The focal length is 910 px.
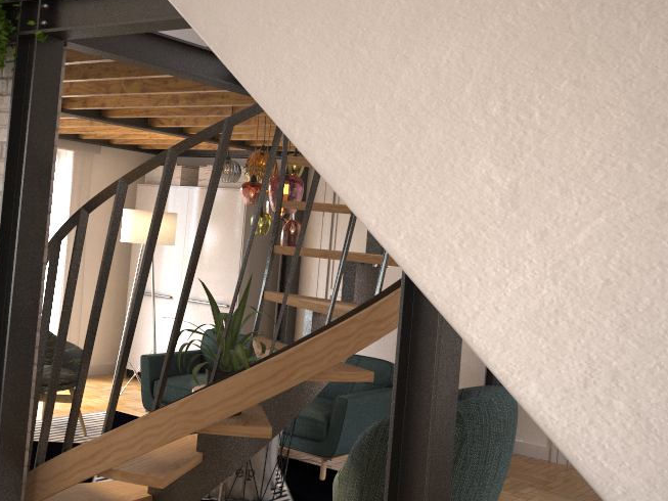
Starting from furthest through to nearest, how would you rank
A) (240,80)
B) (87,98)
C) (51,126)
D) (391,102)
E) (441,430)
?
1. (87,98)
2. (51,126)
3. (441,430)
4. (240,80)
5. (391,102)

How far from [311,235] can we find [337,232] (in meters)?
0.31

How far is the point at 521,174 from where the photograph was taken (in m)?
0.47

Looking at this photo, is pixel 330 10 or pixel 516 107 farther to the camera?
pixel 330 10

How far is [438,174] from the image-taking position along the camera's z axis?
0.49 m

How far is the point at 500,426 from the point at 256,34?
13.0 ft

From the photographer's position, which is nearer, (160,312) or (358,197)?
(358,197)

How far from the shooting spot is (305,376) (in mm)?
3514

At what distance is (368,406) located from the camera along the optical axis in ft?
20.4

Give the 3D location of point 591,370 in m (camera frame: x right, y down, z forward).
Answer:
(0.12, 0.06, 0.44)

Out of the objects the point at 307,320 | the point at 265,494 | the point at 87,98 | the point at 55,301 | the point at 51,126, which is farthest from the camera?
the point at 55,301

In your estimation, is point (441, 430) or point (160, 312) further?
point (160, 312)

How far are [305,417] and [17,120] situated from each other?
3.20 m

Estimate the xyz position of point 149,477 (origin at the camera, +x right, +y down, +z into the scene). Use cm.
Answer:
(-71, 88, 354)

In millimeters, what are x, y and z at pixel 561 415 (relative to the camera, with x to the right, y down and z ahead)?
(111, 80, 450)

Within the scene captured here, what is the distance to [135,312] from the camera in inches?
142

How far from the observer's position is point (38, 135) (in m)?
3.61

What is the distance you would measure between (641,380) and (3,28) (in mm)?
3743

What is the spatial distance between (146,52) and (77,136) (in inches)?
195

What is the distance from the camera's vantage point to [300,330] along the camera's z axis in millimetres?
8788

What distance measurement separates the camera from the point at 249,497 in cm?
550

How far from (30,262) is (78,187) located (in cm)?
550

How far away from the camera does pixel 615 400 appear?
43 centimetres
